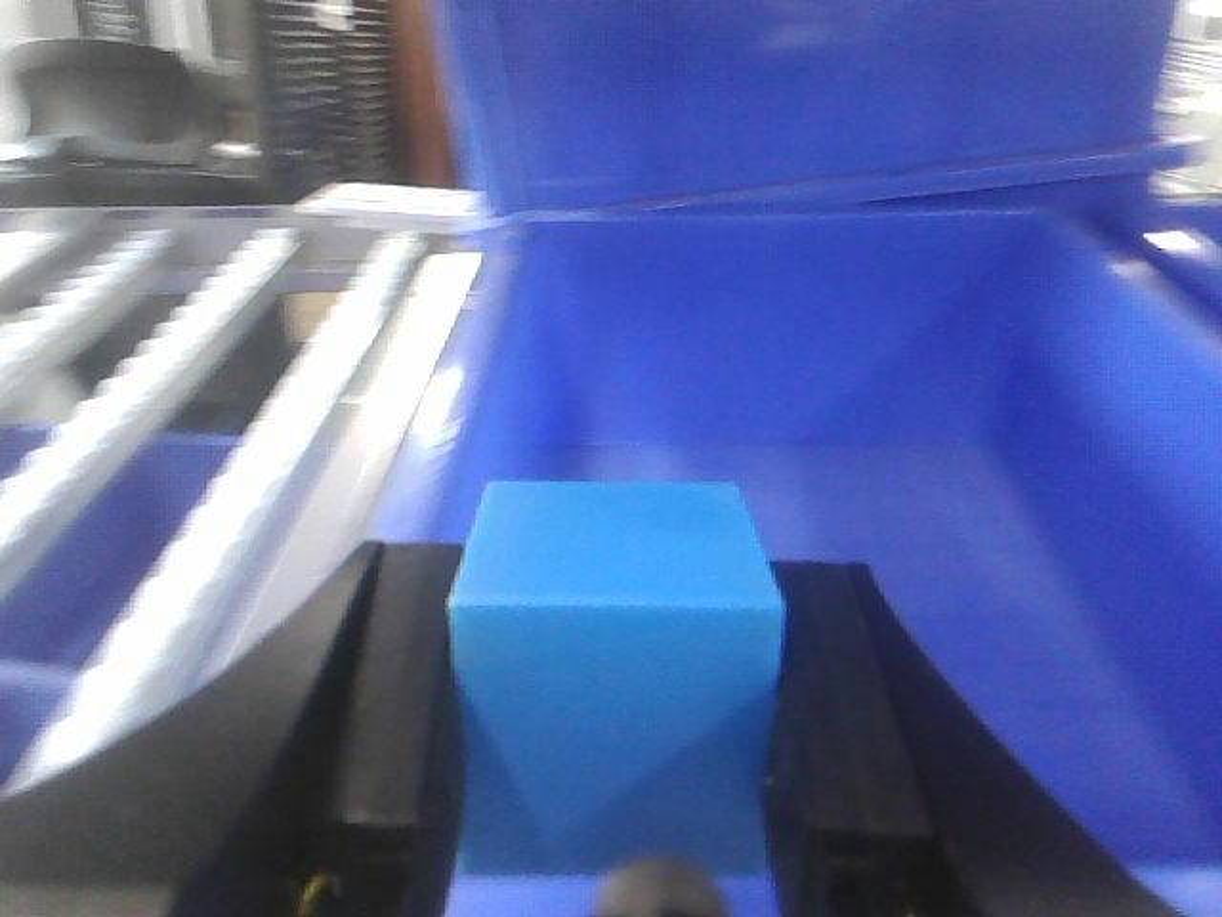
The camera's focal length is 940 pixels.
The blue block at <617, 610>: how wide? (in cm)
around 3 cm
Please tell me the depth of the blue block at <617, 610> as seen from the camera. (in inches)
around 4 in
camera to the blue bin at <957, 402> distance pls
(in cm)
around 63 cm
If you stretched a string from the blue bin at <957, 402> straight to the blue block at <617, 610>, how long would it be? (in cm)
around 59 cm
